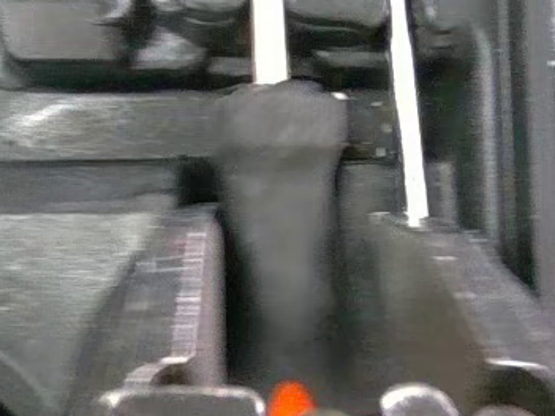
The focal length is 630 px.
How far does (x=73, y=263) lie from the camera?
9.1cm

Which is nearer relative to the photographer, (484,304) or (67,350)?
(484,304)

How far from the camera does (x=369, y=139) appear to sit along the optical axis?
97 mm

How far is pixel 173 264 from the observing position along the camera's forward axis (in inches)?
2.93

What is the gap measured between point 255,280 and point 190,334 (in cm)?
3.0

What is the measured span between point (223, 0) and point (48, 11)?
2.6 centimetres

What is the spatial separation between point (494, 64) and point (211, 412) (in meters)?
0.079

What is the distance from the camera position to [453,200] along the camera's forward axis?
0.339 ft

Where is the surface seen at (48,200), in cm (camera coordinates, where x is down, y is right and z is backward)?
(-0.1, -3.5, -9.5)

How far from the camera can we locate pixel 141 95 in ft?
0.332

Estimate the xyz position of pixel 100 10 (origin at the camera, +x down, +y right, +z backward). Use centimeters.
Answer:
(-3.0, -2.6, -9.3)

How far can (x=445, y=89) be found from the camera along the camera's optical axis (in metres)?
0.110

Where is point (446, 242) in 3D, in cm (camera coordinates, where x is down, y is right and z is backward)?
(0.4, 2.2, -8.1)

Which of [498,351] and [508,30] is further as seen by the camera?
[508,30]

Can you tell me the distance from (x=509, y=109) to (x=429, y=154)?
0.052 feet

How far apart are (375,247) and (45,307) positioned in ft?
0.161

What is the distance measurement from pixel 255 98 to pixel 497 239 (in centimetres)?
4.8

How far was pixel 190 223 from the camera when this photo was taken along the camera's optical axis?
0.287 feet

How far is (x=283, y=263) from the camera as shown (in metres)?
0.092

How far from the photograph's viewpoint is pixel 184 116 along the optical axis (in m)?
0.101
